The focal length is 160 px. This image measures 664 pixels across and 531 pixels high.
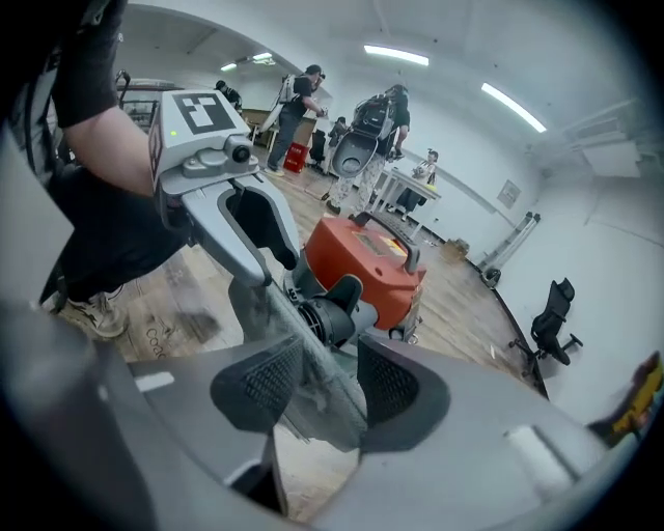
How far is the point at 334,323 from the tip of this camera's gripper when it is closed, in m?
0.064

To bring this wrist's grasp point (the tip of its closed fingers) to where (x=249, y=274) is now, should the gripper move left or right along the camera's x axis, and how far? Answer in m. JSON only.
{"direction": "left", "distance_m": 0.054}

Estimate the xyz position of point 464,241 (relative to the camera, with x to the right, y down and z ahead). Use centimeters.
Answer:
(307.6, -38.8, 303.7)

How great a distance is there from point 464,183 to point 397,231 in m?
4.404

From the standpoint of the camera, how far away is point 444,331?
868 millimetres

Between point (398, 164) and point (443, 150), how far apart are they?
1174mm

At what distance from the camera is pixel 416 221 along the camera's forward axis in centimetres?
388.8

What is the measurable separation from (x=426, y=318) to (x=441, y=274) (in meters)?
1.089

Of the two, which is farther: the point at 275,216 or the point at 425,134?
the point at 425,134

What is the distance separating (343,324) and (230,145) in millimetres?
219

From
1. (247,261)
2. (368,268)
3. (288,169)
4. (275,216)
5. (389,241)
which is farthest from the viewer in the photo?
(288,169)

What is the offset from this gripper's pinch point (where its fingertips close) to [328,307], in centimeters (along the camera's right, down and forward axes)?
(0.2, 0.4, 6.7)

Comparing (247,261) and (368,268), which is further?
(368,268)

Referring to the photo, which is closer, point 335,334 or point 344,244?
point 335,334

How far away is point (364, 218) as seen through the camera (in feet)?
0.961

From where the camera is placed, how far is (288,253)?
14.6cm

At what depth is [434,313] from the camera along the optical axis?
0.978m

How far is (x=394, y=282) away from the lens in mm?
195

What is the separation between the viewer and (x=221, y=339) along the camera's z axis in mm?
394

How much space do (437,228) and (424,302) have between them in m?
3.472

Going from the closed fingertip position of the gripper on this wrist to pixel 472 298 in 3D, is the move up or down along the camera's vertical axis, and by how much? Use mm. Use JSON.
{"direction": "down", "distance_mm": 467}

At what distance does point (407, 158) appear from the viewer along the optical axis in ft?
11.118

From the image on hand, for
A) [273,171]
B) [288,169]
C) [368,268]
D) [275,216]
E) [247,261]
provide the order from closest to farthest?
[247,261], [275,216], [368,268], [273,171], [288,169]

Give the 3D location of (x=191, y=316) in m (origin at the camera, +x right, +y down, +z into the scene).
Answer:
(-0.465, 0.194, 0.392)

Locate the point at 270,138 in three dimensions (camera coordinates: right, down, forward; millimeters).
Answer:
(-2250, -4276, 4592)

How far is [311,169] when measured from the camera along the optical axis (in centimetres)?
393.7
